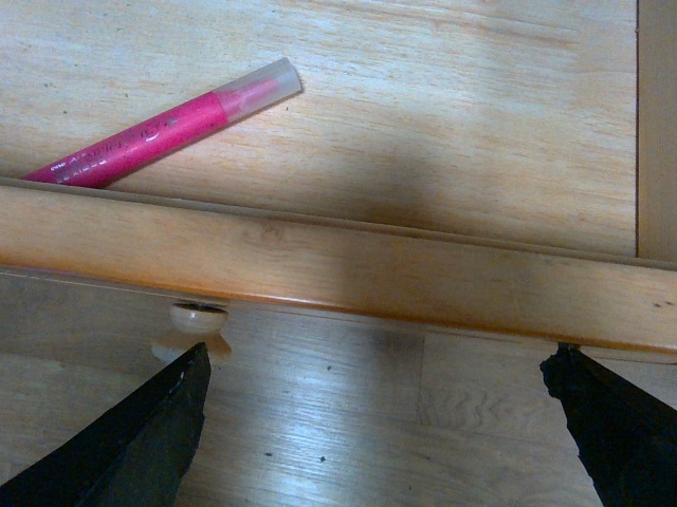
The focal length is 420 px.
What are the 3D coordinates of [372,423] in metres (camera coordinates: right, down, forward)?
(0.036, 0.173, 0.441)

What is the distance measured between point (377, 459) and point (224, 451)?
0.159 m

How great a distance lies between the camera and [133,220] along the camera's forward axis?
82 mm

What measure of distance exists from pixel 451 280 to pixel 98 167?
135 millimetres

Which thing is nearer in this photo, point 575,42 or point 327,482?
point 575,42

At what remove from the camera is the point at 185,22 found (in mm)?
186

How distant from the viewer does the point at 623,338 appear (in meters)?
0.086

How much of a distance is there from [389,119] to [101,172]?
0.375ft

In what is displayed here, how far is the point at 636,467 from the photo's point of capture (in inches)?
2.87

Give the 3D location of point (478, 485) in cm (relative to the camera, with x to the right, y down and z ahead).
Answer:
(14.4, 23.4, 43.1)

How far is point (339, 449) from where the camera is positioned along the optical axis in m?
0.437

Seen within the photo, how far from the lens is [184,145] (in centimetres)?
16.7

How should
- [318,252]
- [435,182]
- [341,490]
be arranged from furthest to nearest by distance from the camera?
[341,490]
[435,182]
[318,252]

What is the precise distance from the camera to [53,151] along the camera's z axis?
0.168 m

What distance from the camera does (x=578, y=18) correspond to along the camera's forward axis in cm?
19.0

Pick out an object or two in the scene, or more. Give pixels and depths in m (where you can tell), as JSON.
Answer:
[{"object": "pink marker", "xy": [164, 129], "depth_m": 0.157}, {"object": "round pale knob", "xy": [191, 331]}]

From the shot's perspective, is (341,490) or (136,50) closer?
(136,50)

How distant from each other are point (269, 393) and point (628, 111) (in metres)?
0.394
